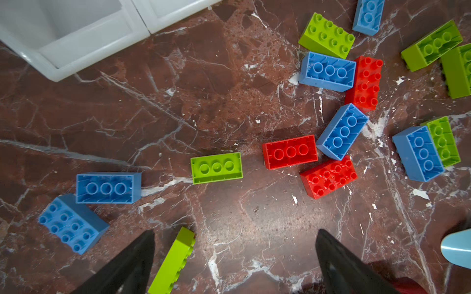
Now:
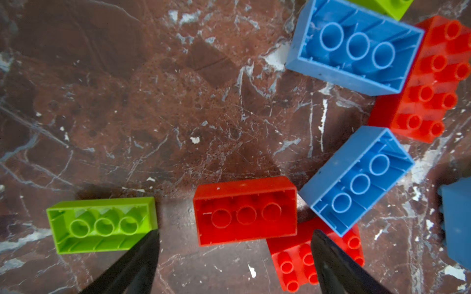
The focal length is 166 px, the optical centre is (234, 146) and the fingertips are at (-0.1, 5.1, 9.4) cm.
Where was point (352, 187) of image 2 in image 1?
[341, 133]
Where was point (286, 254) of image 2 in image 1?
[314, 175]
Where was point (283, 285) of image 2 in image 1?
[315, 194]
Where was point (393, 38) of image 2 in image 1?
[344, 66]
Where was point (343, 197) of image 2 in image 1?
[338, 139]
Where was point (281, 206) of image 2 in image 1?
[307, 145]
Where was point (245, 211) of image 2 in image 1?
[290, 149]
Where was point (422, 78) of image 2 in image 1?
[362, 81]
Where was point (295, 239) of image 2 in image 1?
[318, 167]
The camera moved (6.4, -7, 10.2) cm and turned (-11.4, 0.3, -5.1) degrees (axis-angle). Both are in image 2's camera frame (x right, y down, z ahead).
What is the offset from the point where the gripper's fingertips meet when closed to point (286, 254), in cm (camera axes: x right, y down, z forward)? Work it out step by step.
In image 1: (314, 175)
Lens distortion: small
Corrected for the turn = (314, 175) rotated by (11.4, -0.3, 5.1) degrees = (310, 148)
Shift in y = 148 - 254 = -106 px
Pixels from centre = 148 - 146 = 2 px
Depth = (focal length · move down - pixels from centre · move ahead) / shift = (166 · (-7) - 2 · 10.2) / (-106) = (-1162 - 20.4) / (-106) = -1182.4 / (-106) = 11.2 cm
Right of the camera ≈ 3.5 cm
Down from the camera ≈ 6.9 cm
From the fingertips = (right, down, depth) - fingertips = (3.5, 6.9, 11.2) - (-0.1, 5.1, 9.4) = (3.6, 1.8, 1.8) cm
Would closing now pinch that exact spot? no
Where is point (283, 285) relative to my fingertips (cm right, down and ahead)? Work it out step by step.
In image 1: (315, 194)
Lens distortion: small
Corrected for the turn = (315, 194) rotated by (11.4, -0.3, 5.1) degrees = (308, 166)
Shift in y = 166 - 285 = -119 px
Pixels from centre = 166 - 146 = 20 px
Depth = (focal length · move down - pixels from centre · move ahead) / shift = (166 · (-7) - 20 · 10.2) / (-119) = (-1162 - 204) / (-119) = -1366 / (-119) = 11.5 cm
Right of the camera ≈ 3.4 cm
Down from the camera ≈ 9.1 cm
From the fingertips = (right, down, depth) - fingertips = (3.4, 9.1, 11.5) - (-0.1, 5.1, 9.4) = (3.5, 4.0, 2.1) cm
Would closing now pinch that exact spot? no
